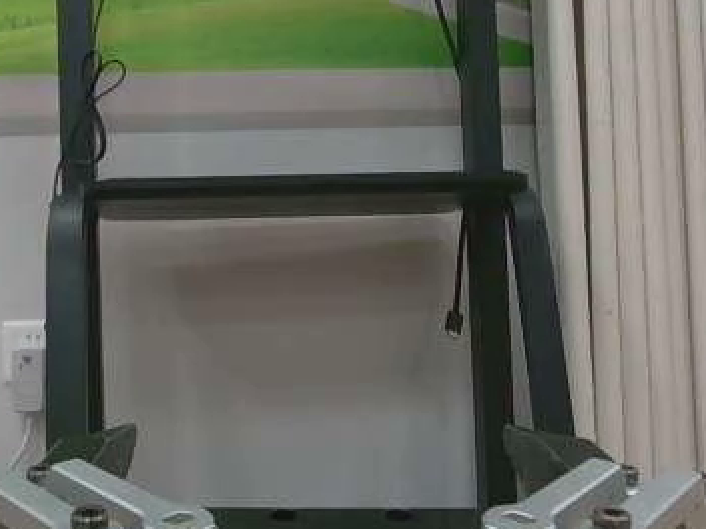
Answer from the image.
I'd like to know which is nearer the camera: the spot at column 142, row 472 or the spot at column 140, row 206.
spot at column 140, row 206

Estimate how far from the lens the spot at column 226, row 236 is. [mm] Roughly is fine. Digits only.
1071

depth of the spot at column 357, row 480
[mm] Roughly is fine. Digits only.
1102

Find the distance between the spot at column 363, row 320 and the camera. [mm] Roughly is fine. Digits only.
1104

